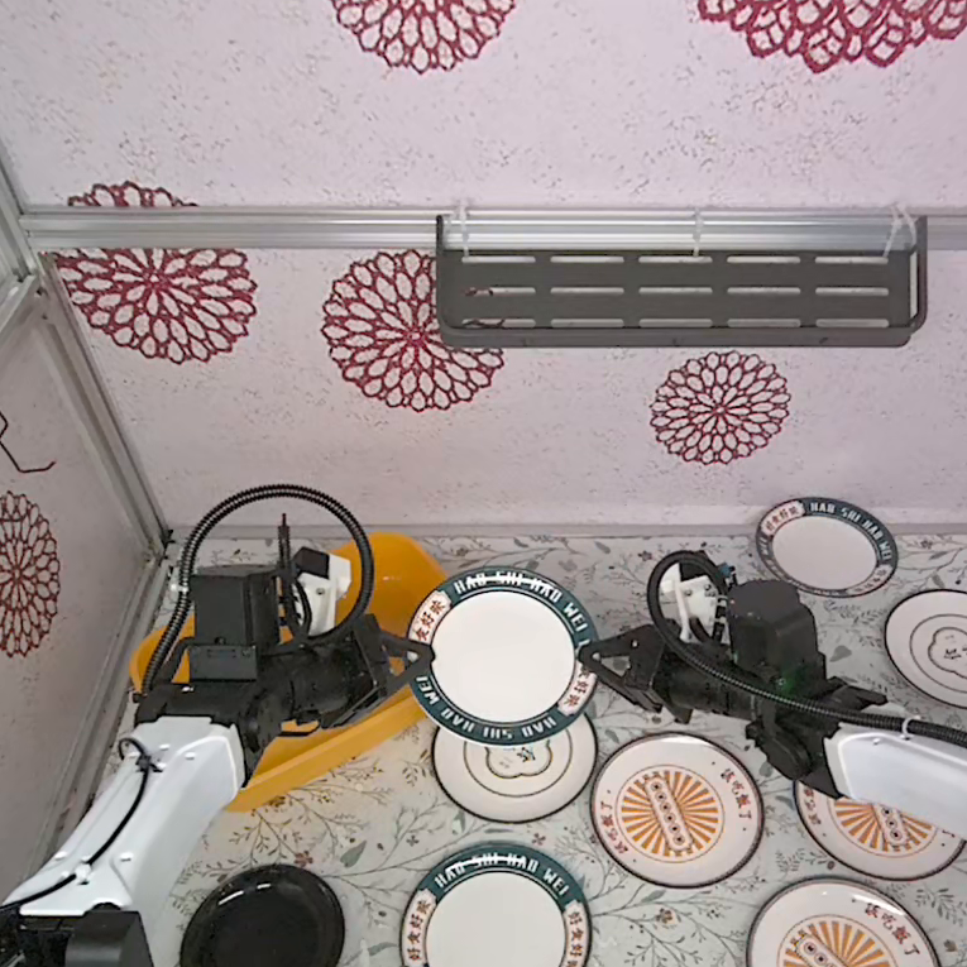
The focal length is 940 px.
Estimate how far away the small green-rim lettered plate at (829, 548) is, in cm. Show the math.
True span: about 18.9 cm
Edge pixels: (762, 515), (896, 582)
Span in the image = sqrt((896 - 762)^2 + (582 - 515)^2) = 150 px
Distance = focal length * true span / span in the image = 940 * 18.9 / 150 = 118.4 cm
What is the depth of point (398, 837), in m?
0.968
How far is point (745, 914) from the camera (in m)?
0.908
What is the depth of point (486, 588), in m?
0.888
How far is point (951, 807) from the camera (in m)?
0.586
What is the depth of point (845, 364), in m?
1.113
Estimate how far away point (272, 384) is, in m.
1.114
